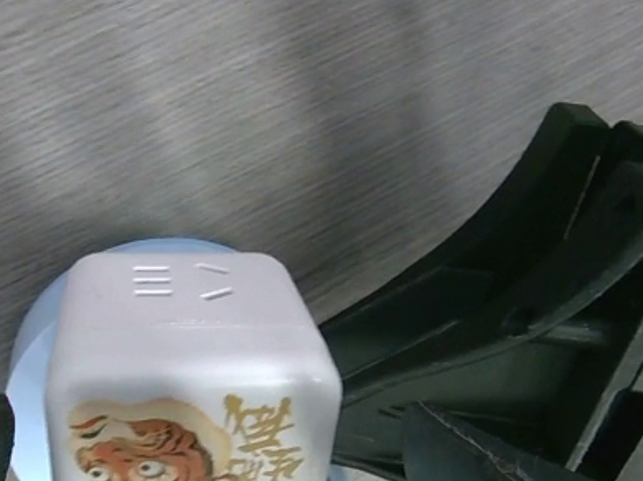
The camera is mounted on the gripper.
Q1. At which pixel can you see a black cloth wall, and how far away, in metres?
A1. No black cloth wall in view

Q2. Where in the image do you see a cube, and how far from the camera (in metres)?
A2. 193,409, 0.115m

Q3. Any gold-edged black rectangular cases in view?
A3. No

